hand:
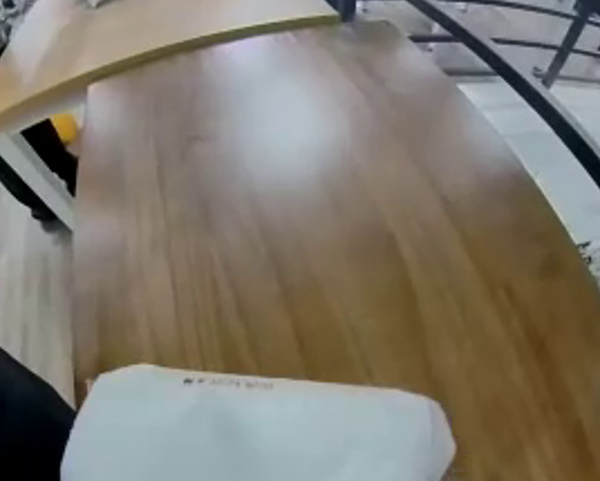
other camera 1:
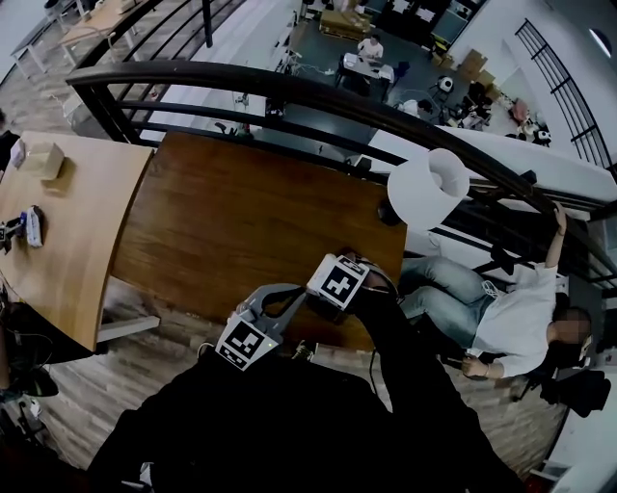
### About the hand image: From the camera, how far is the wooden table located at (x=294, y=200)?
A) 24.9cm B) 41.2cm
B)

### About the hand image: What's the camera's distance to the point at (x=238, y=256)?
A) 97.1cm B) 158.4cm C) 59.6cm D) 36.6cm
D)

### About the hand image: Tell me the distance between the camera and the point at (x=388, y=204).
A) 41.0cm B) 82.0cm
A)

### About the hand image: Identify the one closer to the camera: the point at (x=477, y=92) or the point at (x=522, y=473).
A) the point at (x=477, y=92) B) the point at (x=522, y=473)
B)

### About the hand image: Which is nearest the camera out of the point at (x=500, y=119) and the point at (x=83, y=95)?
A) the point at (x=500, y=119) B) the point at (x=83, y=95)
B)

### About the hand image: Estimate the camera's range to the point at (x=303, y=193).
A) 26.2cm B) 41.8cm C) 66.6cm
B)

